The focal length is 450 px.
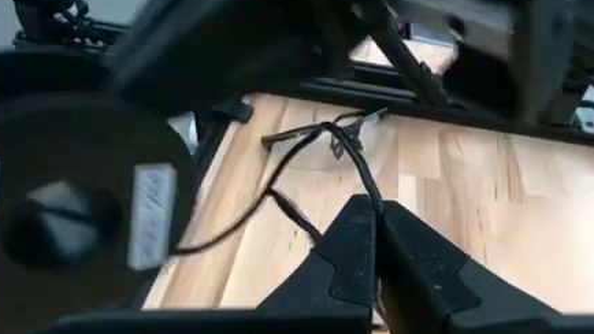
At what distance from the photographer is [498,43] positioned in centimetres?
9.6

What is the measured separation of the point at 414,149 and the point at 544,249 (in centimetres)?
15.8

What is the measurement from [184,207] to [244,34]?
54 mm

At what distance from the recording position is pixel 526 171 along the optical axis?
45.3cm

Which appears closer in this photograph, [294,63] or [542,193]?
[294,63]

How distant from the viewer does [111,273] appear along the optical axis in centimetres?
12.5

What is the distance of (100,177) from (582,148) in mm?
531

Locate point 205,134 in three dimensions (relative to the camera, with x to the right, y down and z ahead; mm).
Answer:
(-93, -34, 467)

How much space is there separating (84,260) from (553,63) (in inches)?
4.88

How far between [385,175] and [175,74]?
33.3 cm

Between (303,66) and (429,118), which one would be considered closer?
(303,66)

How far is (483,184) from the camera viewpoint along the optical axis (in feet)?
1.431

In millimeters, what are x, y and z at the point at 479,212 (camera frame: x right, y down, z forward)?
(174, 43, 410)

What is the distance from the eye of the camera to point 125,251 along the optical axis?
0.412 feet

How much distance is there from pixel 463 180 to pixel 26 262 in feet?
1.329

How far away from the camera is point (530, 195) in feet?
1.406

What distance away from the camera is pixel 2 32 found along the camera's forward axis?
6.399ft

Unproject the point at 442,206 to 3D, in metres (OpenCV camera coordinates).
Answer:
(0.139, 0.037, 0.413)

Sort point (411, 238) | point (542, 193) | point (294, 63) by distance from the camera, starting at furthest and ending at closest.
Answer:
point (542, 193), point (294, 63), point (411, 238)

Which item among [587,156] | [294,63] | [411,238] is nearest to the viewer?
[411,238]

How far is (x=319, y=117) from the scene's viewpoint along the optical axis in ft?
1.631

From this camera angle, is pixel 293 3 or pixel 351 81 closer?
pixel 293 3

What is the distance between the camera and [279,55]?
140 mm
